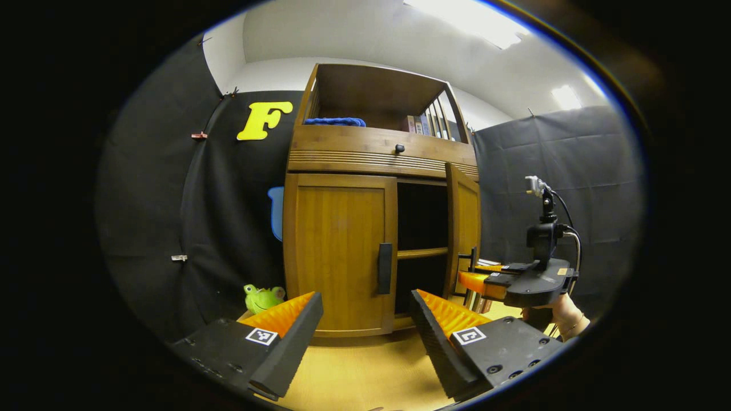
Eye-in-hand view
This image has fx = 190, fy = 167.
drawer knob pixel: column 400, row 149
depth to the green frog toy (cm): 44.8
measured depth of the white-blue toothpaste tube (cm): Not in view.
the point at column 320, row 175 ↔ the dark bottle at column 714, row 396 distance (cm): No dark bottle visible.
